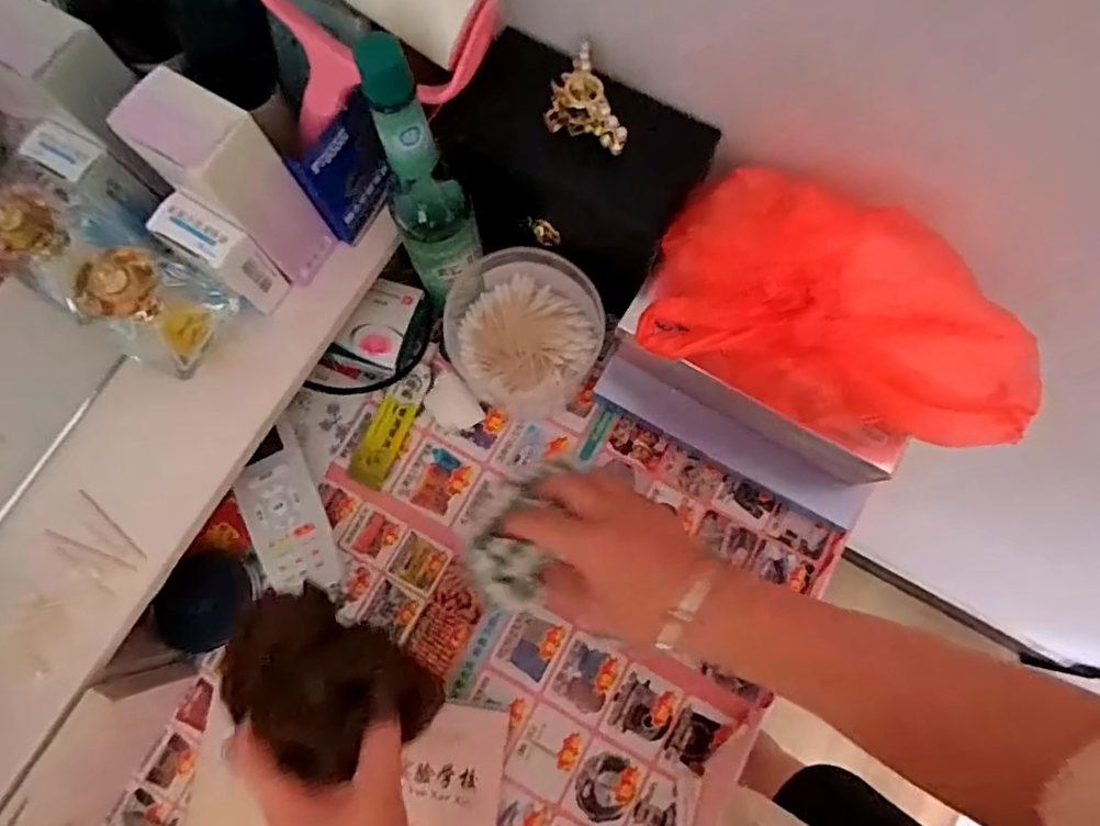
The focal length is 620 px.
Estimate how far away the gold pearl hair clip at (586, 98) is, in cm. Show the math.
Edge pixels: (576, 52), (620, 153)
Actual size: about 6.4 cm
Size in pixels = sqrt((620 - 576)^2 + (153 - 52)^2) = 110 px
Distance = focal length * actual size / size in pixels = 620 * 6.4 / 110 = 36.1 cm
